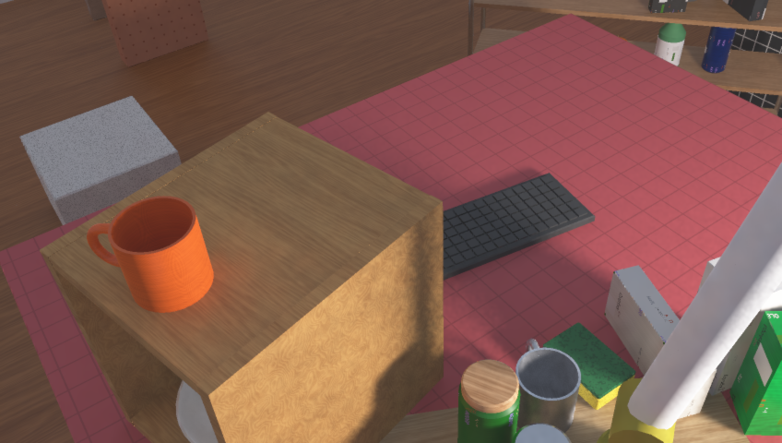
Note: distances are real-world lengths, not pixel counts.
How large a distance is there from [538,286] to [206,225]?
0.540 meters

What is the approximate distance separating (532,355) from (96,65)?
8.383 feet

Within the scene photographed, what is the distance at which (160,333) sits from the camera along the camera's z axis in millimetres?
681

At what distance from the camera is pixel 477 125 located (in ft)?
4.705

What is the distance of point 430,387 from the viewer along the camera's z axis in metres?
0.987

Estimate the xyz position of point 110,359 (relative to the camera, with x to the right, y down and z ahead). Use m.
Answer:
(-0.336, 0.165, 0.890)

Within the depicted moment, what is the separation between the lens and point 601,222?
3.985 ft

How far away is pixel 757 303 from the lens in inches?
24.84

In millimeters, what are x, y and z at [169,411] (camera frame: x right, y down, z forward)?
(-288, 246, 968)

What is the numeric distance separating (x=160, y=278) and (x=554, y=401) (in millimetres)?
477

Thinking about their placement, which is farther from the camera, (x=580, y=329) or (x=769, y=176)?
(x=769, y=176)

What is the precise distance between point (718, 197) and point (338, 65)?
1860 millimetres

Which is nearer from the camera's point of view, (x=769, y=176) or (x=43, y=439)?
(x=769, y=176)

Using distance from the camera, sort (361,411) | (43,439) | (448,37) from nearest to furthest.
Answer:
(361,411) < (43,439) < (448,37)

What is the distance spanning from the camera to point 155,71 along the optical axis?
2895mm

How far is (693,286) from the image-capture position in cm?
110.3

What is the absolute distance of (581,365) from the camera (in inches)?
38.22
